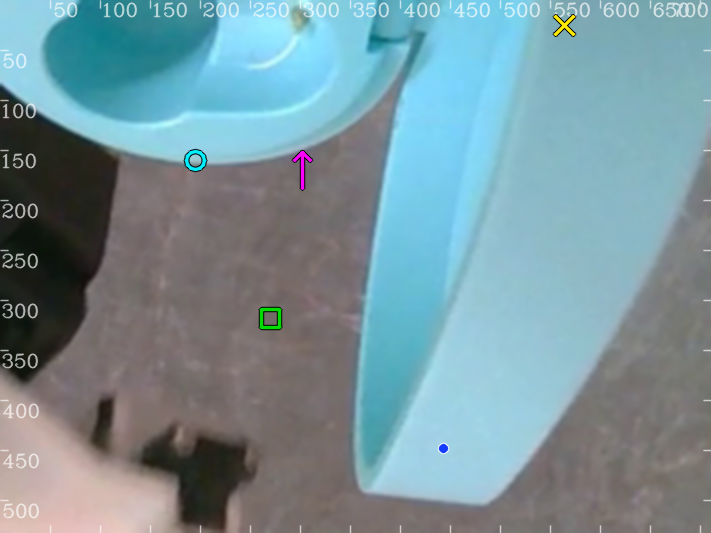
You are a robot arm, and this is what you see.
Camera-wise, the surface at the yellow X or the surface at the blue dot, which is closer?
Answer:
The surface at the yellow X
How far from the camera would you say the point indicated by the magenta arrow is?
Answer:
16.9 in
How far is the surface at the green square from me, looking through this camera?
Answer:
18.9 in
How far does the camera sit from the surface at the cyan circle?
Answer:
3.7 in
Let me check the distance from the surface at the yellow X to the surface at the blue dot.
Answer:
1.2 in
